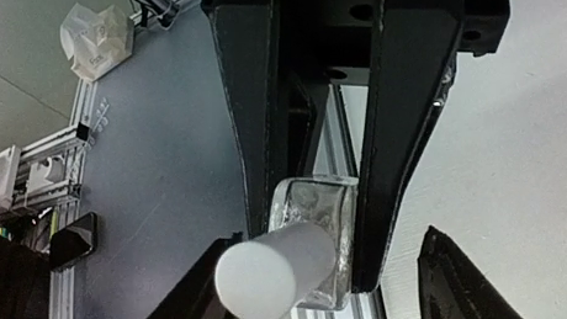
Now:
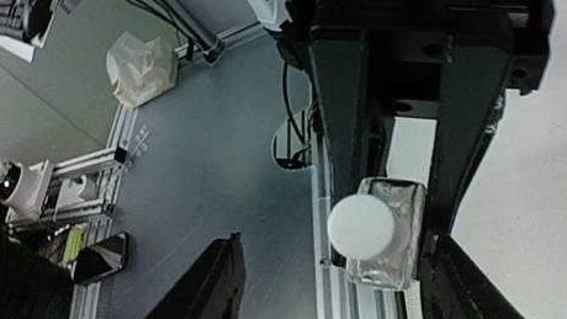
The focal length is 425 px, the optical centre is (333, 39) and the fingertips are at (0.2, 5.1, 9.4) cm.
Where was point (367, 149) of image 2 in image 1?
[287, 136]
